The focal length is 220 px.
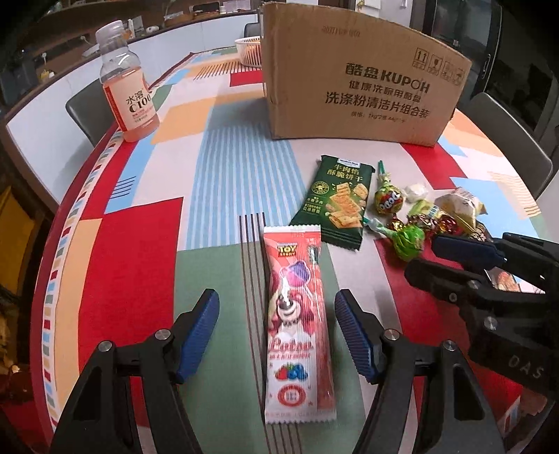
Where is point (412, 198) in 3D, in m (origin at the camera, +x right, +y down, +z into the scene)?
(0.125, -0.036, 0.168)

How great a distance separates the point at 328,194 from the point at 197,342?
0.135 metres

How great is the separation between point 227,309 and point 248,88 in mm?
364

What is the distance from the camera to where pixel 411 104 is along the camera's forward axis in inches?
6.73

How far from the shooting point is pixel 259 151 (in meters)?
0.208

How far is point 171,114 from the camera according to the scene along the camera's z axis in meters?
0.278

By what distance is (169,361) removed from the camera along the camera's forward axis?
0.064m

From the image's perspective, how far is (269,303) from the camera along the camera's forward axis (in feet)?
0.401

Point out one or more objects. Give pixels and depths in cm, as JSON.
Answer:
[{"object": "pink Lotso snack packet", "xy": [298, 323], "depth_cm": 11.2}]

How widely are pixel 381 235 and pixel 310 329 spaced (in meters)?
0.093

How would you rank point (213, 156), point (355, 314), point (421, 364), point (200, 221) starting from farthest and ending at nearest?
point (213, 156)
point (200, 221)
point (355, 314)
point (421, 364)

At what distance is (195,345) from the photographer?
8.0 centimetres

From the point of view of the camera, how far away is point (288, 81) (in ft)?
0.508

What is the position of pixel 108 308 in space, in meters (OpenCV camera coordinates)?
(-0.132, 0.055, 0.123)

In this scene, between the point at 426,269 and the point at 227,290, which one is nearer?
the point at 426,269

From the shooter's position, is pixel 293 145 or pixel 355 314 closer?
pixel 355 314

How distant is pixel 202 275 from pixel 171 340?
0.071 metres

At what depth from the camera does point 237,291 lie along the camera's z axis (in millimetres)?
134
